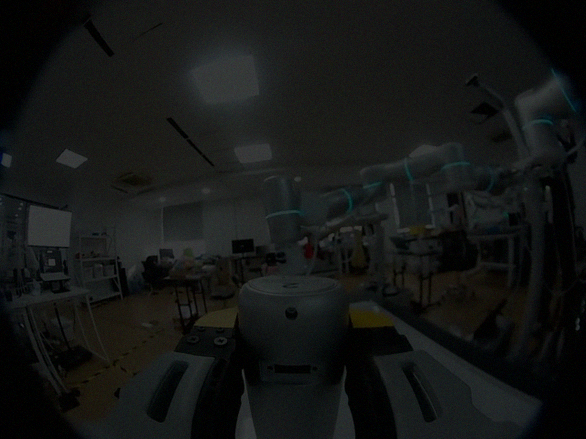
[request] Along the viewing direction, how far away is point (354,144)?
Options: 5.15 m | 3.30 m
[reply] 3.30 m
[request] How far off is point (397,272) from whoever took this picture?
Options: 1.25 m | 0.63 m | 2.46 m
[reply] 2.46 m
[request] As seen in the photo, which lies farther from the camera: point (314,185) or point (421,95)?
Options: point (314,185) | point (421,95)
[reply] point (314,185)
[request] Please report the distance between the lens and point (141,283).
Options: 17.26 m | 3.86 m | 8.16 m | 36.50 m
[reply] 3.86 m
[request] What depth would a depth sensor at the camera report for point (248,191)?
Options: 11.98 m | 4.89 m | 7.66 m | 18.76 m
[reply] 4.89 m
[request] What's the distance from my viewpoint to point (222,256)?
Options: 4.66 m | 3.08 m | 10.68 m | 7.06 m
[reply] 4.66 m
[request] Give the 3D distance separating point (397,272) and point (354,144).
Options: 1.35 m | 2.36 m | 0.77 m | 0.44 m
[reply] 2.36 m
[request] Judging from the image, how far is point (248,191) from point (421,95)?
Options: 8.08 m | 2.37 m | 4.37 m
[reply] 4.37 m
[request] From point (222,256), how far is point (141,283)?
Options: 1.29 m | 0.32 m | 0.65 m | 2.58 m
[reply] 2.58 m
